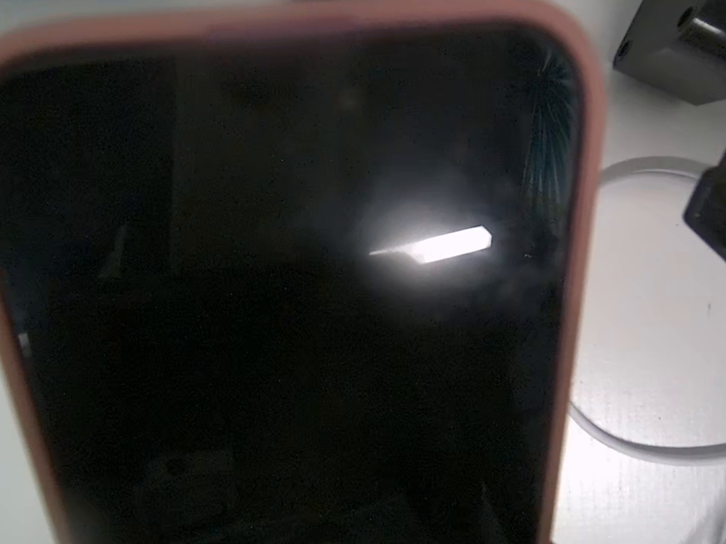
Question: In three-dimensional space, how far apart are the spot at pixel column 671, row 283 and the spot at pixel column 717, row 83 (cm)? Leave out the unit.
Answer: 7.2

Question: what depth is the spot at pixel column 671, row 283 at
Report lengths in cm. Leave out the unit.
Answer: 21.0

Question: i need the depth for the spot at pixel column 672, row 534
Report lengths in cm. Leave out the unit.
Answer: 22.5

